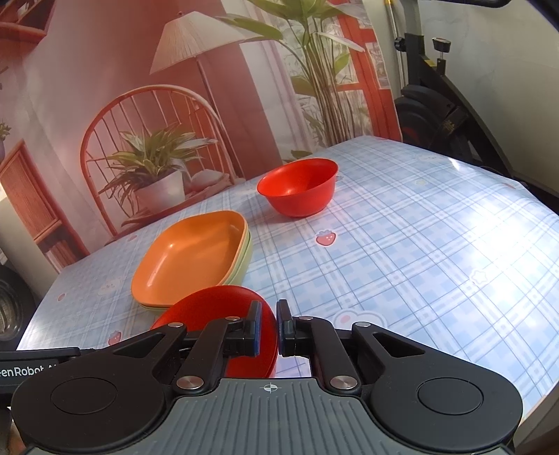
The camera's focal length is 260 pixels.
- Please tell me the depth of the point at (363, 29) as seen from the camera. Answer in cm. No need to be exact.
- 50 cm
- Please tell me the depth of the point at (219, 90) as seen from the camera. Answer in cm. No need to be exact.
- 55 cm
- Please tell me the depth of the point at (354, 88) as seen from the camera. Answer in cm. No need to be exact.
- 60 cm
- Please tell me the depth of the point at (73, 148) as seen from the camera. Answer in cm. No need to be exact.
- 52 cm
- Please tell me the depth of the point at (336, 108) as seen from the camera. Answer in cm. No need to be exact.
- 62 cm
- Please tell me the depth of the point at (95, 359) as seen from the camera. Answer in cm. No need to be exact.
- 6 cm
